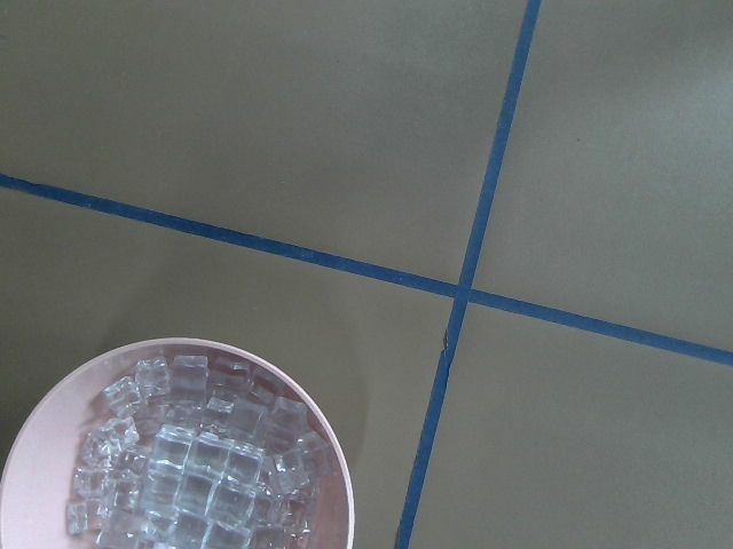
[INFO] grip width for the ice seen at 123,394: 0.8 inches
